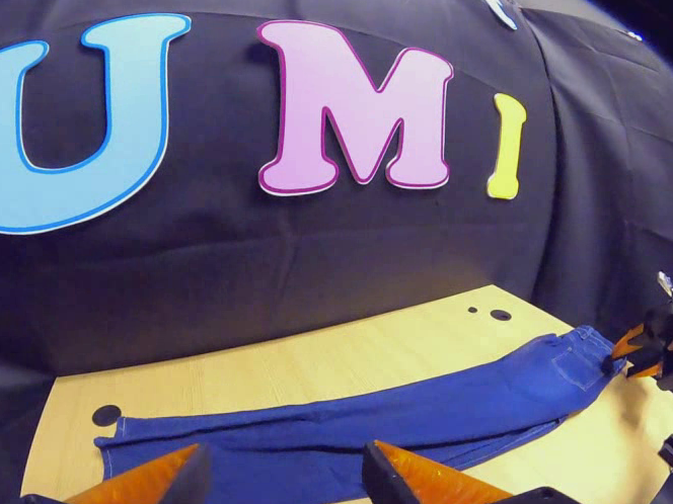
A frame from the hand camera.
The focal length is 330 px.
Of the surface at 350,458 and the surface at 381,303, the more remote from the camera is the surface at 381,303.
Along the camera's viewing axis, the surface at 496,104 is 56.2 centimetres out.
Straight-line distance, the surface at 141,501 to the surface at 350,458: 32.9 centimetres.
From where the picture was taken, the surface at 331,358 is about 53.5 centimetres away.
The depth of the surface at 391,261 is 60.2 centimetres.
